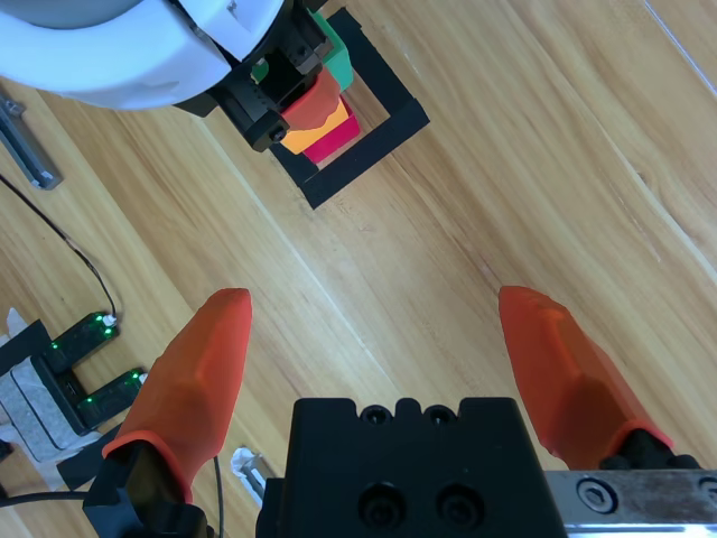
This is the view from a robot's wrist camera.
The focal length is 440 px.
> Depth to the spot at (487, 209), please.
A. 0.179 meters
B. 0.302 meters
B
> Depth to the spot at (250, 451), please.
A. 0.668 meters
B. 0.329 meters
B
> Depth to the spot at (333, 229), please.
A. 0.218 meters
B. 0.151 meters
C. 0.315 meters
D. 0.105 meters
C
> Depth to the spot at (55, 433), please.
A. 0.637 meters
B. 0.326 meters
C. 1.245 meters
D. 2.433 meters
B
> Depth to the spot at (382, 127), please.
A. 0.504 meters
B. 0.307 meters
B
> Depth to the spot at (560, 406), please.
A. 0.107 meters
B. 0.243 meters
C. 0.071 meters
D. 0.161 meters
A
